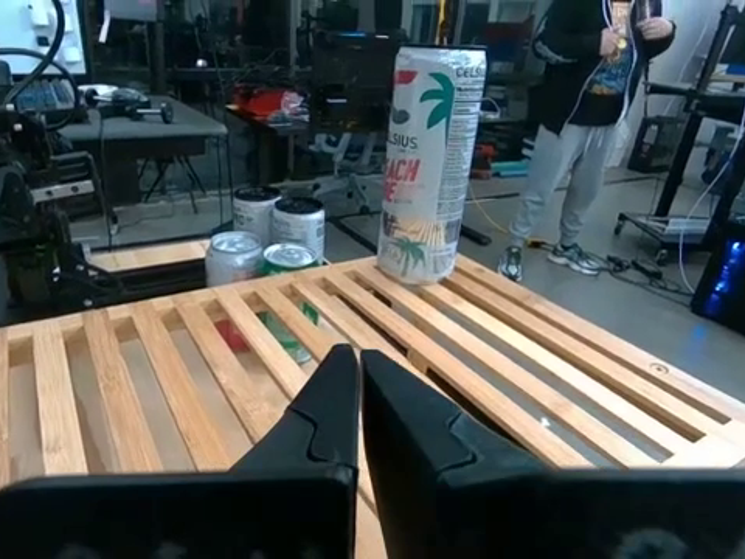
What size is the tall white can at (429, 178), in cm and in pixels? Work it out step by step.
Physical size: about 15.1 cm
Edge pixels: (418, 283), (443, 48)
Size in the image = sqrt((443 - 418)^2 + (283 - 48)^2) = 236 px
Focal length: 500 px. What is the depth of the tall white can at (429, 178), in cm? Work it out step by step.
Depth = focal length * physical size / size in the image = 500 * 15.1 / 236 = 32.0 cm
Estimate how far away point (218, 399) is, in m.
0.27
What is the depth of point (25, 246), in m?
0.56
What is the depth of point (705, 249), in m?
2.95
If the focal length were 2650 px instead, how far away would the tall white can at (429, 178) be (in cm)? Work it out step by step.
Depth = focal length * physical size / size in the image = 2650 * 15.1 / 236 = 169.6 cm
